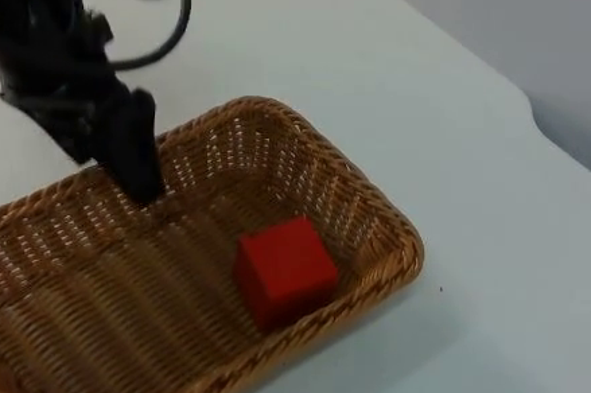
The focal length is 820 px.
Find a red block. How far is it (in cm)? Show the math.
Pixel: (287, 276)
Opposite edges: (241, 292), (326, 250)
Span in the image = sqrt((326 - 241)**2 + (292 - 250)**2) = 95 px
Actual span ~ 6.3 cm
Distance from the camera = focal length * actual span / span in the image = 820 * 6.3 / 95 = 54.4 cm
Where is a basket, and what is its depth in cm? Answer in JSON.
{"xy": [84, 315], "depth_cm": 54.4}
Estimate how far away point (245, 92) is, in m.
0.697
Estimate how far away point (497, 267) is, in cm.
61.6
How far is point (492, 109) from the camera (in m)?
0.713
